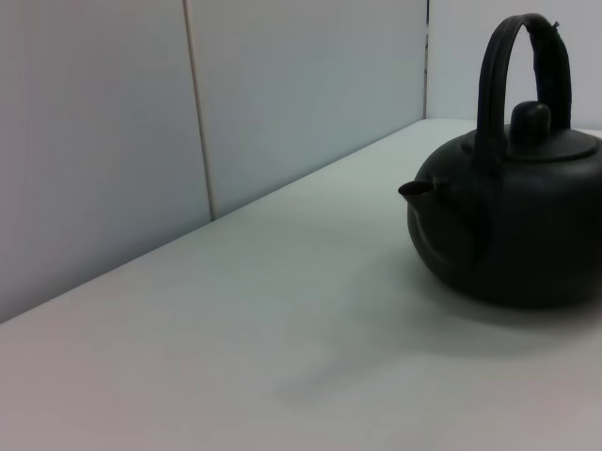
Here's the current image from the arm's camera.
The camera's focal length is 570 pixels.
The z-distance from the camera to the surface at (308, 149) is 0.579 metres.
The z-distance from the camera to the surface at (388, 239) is 0.428 metres.
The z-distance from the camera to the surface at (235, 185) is 0.503 metres.
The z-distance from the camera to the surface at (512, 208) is 0.292 metres.
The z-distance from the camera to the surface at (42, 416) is 0.272 metres.
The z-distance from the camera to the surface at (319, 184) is 0.557 metres.
